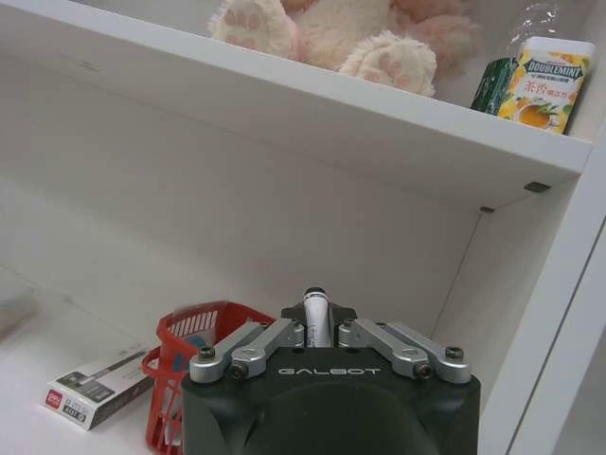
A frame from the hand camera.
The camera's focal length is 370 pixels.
Operator: please estimate depth for the surface at (398, 103)
(Unit: inches) Reply in plain English.
Robot: 9.0 in or so.
Operator: What distance is the surface at (196, 22) from the camera at? (Unit: inches) Reply in plain English.
Robot: The depth is 21.3 in.
Operator: what is distance of the surface at (160, 252) to the camera
(Unit: inches) Reply in plain English.
Robot: Approximately 21.1 in.
Operator: Tell me how far into the scene the surface at (566, 284) sits, measured from the camera. (Unit: inches) Reply in plain English.
Robot: About 7.9 in from the camera.
Operator: how far is the surface at (160, 252) from the surface at (196, 22) in real life
(Unit: inches) Reply in plain English.
Robot: The distance is about 13.5 in.
Operator: distance from camera to the surface at (174, 383)? (Unit: inches) Reply in plain English.
Robot: The surface at (174, 383) sits about 12.8 in away.
Operator: How far is it from the surface at (566, 284) over to the surface at (398, 103)? (Unit: inches) Reply in plain English.
Robot: 5.5 in
